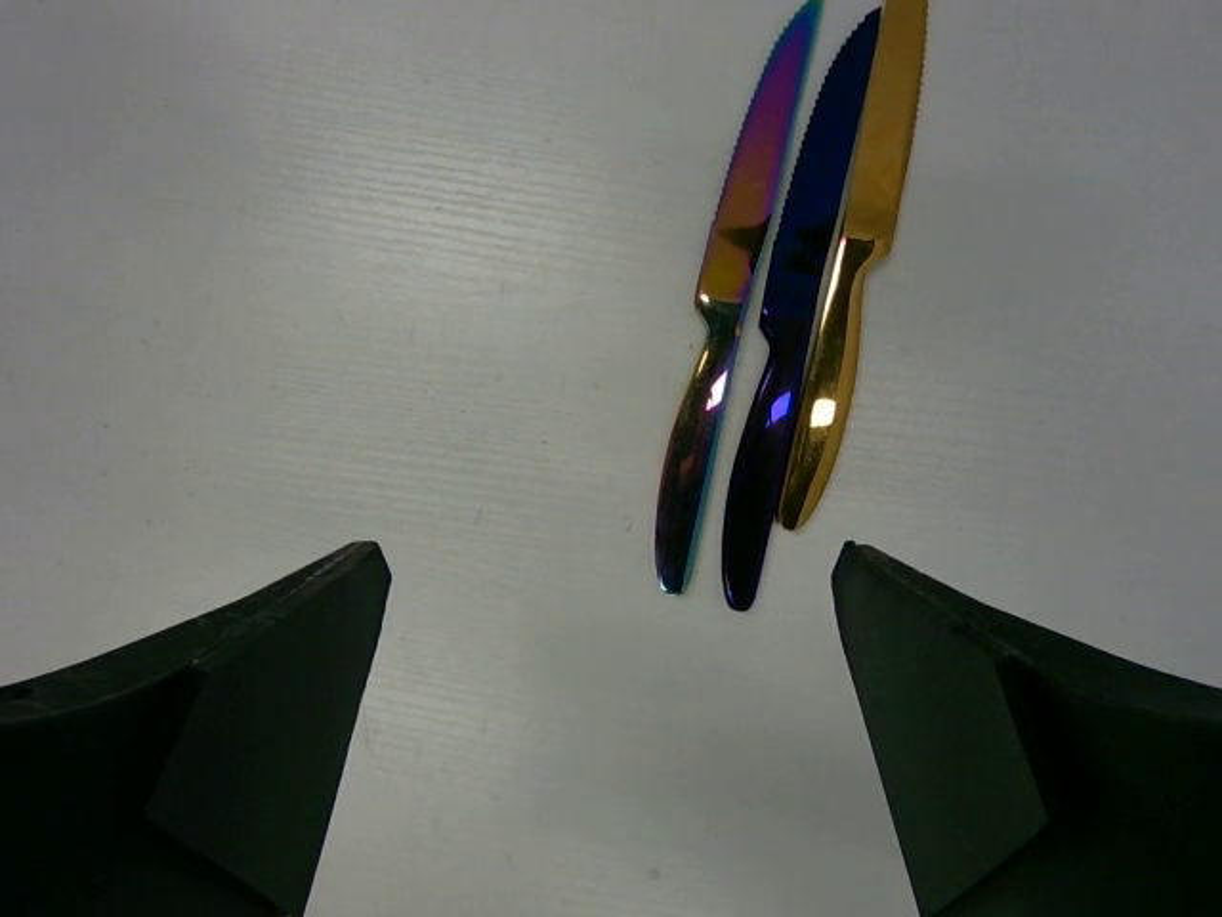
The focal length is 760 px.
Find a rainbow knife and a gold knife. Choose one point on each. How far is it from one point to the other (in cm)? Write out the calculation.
Rainbow knife: at (736, 325), depth ≈ 26.6 cm
Gold knife: at (863, 268), depth ≈ 26.1 cm
Gap across the image ≈ 4.8 cm
Depth gap = 26.6 - 26.1 = 0.5 cm
Total distance = √(gap across the image² + depth gap²) = √(4.8² + 0.5²) = 4.8 cm
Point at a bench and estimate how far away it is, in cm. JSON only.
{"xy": [289, 287], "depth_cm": 27.7}
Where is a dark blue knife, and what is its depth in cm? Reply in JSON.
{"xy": [800, 344], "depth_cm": 26.3}
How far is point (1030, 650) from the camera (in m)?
0.088
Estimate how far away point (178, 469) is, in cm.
28.2
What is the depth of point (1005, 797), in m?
0.084
